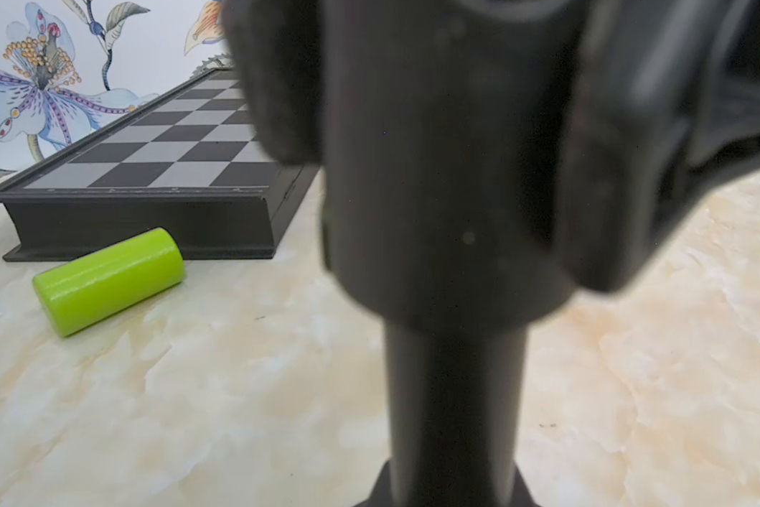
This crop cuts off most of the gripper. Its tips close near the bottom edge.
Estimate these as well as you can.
Input: How far left or right of the fingertips is the chessboard box at (158,169)?
A: left 0.185 m B: right 0.185 m
Output: A
Input: fingertips to the green cylinder at (109,280) under 0.1 m?
A: No B: Yes
Output: A
Input: Along the approach axis only, how far from the fingertips to the chessboard box at (158,169)?
A: 0.222 m B: 0.330 m C: 0.149 m D: 0.100 m
Output: A
